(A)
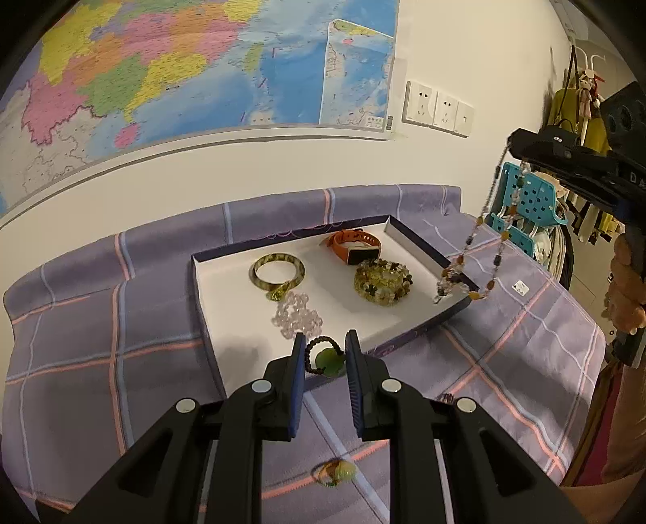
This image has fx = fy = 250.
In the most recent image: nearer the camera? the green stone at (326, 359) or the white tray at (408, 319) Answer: Going with the green stone.
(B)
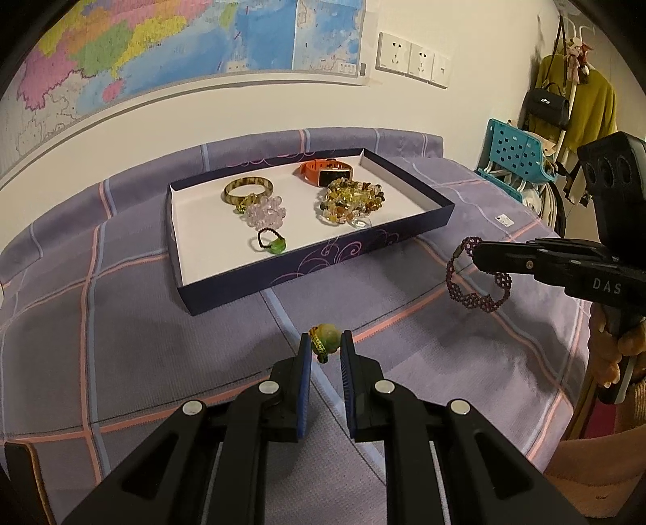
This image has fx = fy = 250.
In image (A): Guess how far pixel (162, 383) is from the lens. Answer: It's 17 cm away.
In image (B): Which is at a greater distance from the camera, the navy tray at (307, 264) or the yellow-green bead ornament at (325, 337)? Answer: The navy tray is the more distant one.
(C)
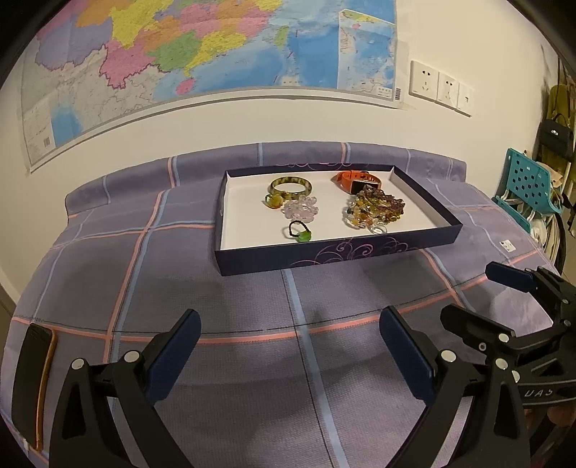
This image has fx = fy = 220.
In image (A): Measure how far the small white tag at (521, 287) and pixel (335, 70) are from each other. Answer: About 46 cm, straight-line.
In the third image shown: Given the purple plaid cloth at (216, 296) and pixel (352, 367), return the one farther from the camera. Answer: The purple plaid cloth at (216, 296) is the more distant one.
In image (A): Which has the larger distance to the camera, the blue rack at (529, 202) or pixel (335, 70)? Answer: Probably the blue rack at (529, 202).
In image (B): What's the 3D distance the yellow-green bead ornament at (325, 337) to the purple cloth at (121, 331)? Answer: Best guess: 16 cm.
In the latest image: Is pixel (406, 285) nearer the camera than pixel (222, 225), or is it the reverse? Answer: Pixel (406, 285).
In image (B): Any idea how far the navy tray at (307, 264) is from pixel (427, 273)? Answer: 11 cm
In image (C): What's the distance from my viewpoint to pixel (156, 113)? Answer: Depth: 30 cm.
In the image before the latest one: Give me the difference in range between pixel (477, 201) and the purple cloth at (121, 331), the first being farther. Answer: About 21 cm further away.
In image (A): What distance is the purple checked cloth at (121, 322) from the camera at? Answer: About 20 cm from the camera.
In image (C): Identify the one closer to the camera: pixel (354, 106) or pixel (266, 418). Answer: That's pixel (266, 418).
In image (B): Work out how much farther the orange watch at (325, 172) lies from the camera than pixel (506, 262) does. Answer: The orange watch at (325, 172) sits 16 cm further back.
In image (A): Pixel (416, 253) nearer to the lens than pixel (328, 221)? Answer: yes
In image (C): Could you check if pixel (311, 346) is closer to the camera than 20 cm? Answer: yes
